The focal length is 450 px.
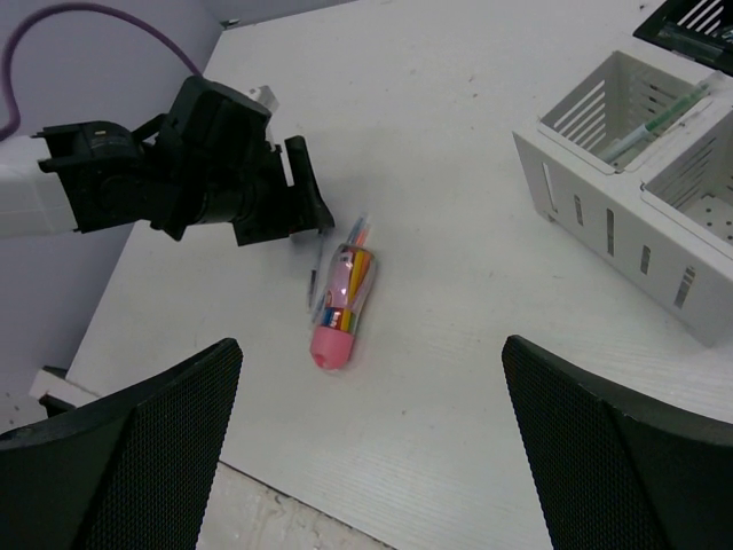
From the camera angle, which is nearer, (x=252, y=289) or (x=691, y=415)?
(x=691, y=415)

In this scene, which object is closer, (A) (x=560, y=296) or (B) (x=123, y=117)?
(A) (x=560, y=296)

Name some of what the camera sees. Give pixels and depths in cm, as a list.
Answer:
- thin pen-like stick [659, 122]: 30.9 cm

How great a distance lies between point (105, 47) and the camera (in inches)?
29.36

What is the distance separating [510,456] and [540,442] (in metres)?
0.29

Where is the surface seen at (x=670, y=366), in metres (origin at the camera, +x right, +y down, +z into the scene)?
(0.233, 0.066, 0.352)

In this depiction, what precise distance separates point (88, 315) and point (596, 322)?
0.80 m

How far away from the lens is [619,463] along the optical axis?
0.08 meters

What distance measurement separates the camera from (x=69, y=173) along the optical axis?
30.4cm

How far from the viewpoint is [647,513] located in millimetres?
71

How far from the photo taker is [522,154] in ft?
1.18

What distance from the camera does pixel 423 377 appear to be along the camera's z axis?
442mm

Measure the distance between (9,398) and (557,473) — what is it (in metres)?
0.53

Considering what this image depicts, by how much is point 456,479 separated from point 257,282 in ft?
1.13

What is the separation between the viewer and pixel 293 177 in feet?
1.58

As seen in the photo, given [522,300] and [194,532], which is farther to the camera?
[522,300]

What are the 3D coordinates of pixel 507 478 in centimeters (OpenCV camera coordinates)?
(11.1, 16.5, 37.6)

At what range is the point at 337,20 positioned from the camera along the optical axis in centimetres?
71.7
